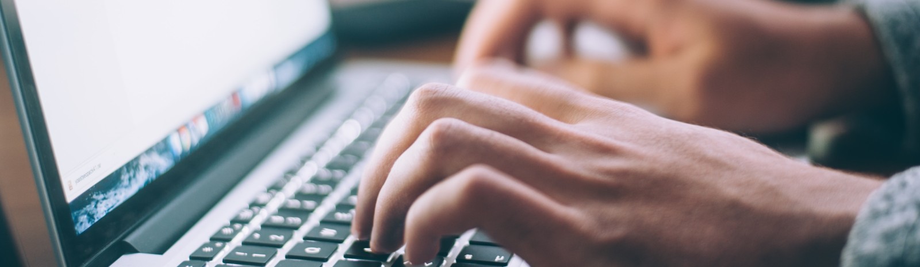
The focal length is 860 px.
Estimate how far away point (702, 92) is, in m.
0.513
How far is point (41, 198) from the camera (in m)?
0.317
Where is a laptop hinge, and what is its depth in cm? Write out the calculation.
Pixel: (225, 173)
Edge pixels: (125, 251), (324, 82)
Size in the image = √((324 − 125)² + (251 − 82)²) = 261 px
Real size ≈ 13.0 cm
Distance = focal length × real size / size in the image = 860 × 13.0 / 261 = 42.8 cm
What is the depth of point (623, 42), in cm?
55.6
